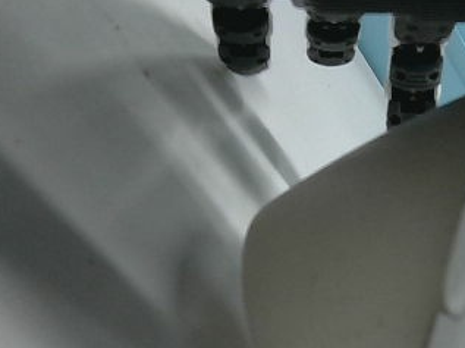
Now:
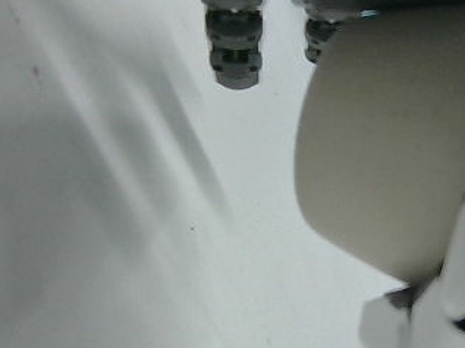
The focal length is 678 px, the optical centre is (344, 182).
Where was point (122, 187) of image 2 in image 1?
[203, 159]
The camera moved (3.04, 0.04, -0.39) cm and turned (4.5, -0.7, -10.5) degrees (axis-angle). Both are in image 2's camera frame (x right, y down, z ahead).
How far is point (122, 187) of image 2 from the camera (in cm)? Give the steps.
Same point in image 1: (203, 159)
Lens distortion: small
Without the rotation = (203, 159) rotated by (-4.5, 0.7, 10.5) degrees = (213, 187)
Disparity in x = 213 - 122 = 91 px
Pixels from centre = 213 - 344 = -131 px
Depth = (focal length · move right - pixels from centre · move ahead) / disparity = (678 · 3.04 - (-131) · (-0.39)) / 91 = (2061.12 - 51.09) / 91 = 2010.03 / 91 = 22.1 cm
